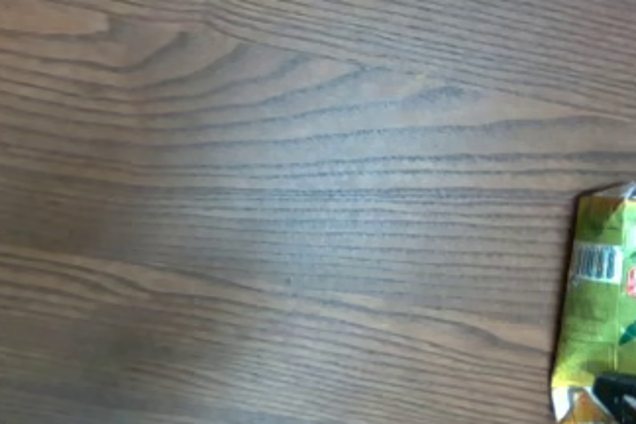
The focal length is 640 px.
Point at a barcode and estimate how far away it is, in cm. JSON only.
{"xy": [595, 258], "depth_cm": 33.3}
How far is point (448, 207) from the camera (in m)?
0.348
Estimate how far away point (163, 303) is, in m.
0.343
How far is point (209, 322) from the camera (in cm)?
34.7
